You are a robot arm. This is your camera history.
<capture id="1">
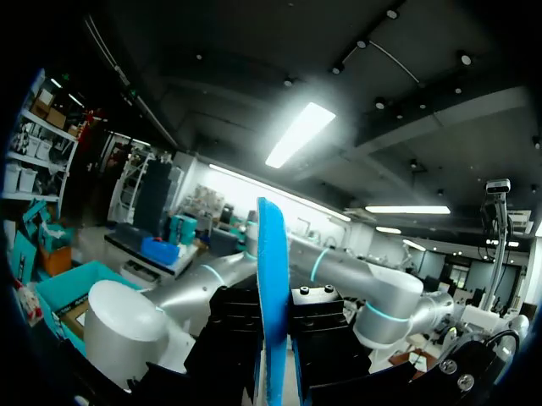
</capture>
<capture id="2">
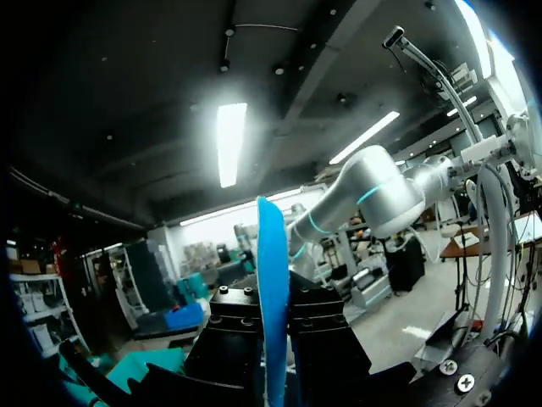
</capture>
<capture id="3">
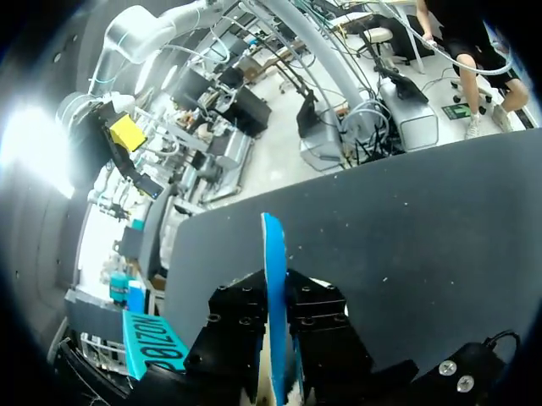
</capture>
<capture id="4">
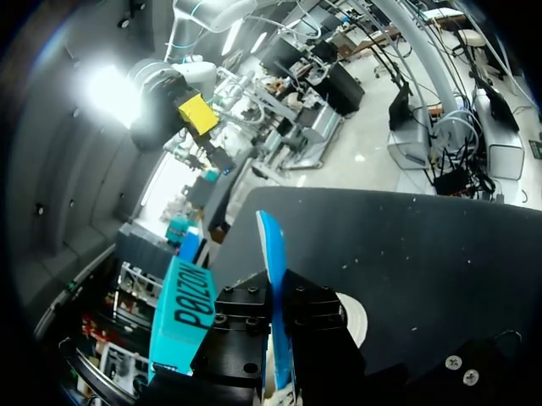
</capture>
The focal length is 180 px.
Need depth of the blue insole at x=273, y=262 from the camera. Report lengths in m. ~0.10 m
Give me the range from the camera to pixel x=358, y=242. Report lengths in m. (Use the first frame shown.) ~5.22 m
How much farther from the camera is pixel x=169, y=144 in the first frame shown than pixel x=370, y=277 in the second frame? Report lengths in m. 2.90 m
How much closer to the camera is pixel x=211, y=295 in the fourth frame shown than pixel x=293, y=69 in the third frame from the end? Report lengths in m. 1.44 m
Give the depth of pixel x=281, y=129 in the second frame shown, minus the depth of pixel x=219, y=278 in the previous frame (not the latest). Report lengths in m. 2.56 m
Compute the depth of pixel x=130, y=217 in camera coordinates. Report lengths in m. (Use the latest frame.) ~4.00 m
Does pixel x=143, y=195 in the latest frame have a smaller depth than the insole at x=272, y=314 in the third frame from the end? no
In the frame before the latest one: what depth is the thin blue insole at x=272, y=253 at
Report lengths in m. ~0.10 m
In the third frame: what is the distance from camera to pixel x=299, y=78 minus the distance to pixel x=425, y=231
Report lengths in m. ~0.86 m
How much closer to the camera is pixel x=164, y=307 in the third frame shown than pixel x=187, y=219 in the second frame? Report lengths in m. 4.42 m
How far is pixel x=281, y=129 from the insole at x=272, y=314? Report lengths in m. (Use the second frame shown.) ~3.14 m
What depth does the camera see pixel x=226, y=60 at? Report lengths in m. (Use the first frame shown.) ~1.82 m
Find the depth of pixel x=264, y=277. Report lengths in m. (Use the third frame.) ~0.10 m
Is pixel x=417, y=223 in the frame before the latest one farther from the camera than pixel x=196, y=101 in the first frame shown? no
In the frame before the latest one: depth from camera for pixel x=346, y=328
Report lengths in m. ~0.06 m
